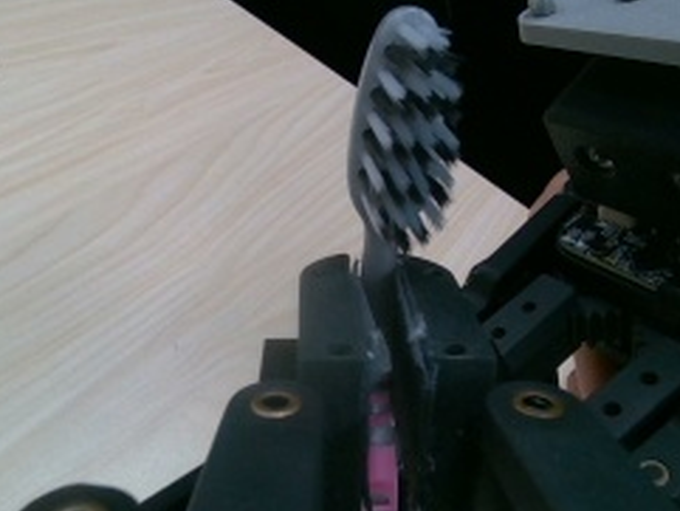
Let me know the depth of point <289, 77>. (Unit: mm) Just the number. 494
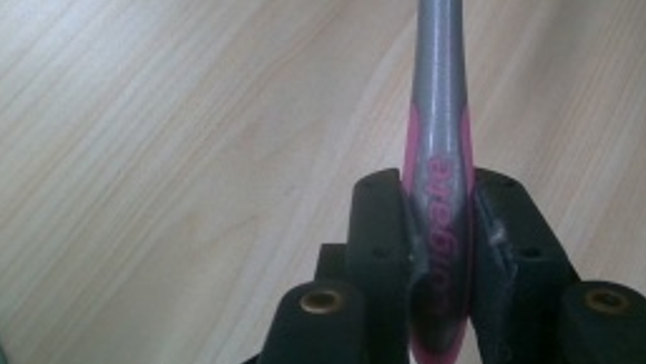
Let me know the depth of point <317, 79>. (Unit: mm) Just the number. 207
